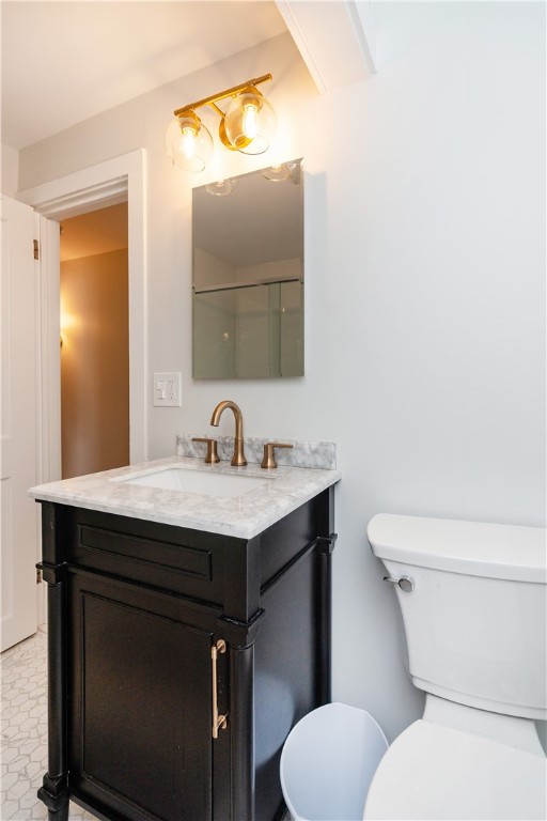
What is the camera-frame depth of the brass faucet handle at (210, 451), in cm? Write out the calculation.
Edge pixels: (191, 441), (216, 441)
Actual span parallel to the image plane ≈ 8.4 cm
Apparent span = 216 - 191 = 25 px
Focal length ≈ 360 px
Depth = focal length · actual span / apparent span = 360 · 8.4 / 25 = 121.0 cm
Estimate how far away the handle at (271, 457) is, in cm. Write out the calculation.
Edge pixels: (263, 447), (293, 447)
Actual span parallel to the image plane ≈ 9.1 cm
Apparent span = 293 - 263 = 30 px
Depth = focal length · actual span / apparent span = 360 · 9.1 / 30 = 109.2 cm
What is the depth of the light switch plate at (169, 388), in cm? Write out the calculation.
Edge pixels: (167, 372), (167, 407)
Actual span parallel to the image plane ≈ 12.8 cm
Apparent span = 407 - 372 = 35 px
Depth = focal length · actual span / apparent span = 360 · 12.8 / 35 = 131.7 cm
